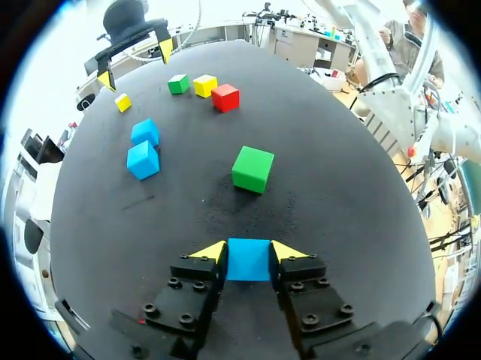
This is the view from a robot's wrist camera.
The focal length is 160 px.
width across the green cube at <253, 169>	3 centimeters.
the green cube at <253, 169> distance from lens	14 centimeters.
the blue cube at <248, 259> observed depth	10 centimeters.
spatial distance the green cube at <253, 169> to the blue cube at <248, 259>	7 centimeters.
